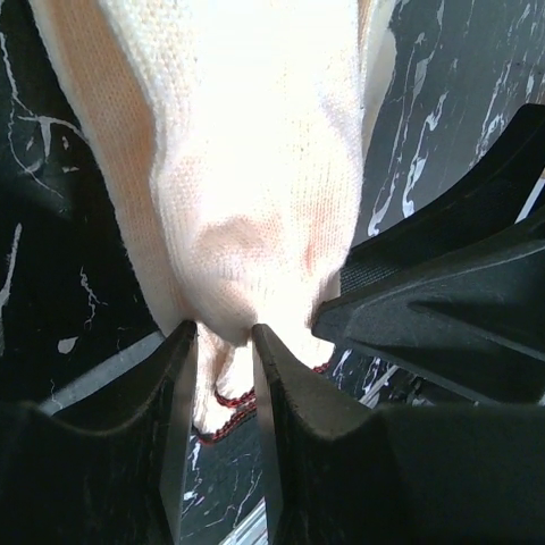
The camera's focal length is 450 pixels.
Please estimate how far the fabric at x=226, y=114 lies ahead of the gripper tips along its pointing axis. Roughly 2.3cm ahead of the tips.
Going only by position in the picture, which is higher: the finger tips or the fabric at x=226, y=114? The fabric at x=226, y=114 is higher in the picture.
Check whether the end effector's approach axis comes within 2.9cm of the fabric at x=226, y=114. No.
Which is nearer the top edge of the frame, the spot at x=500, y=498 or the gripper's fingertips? The gripper's fingertips are nearer the top of the frame than the spot at x=500, y=498.
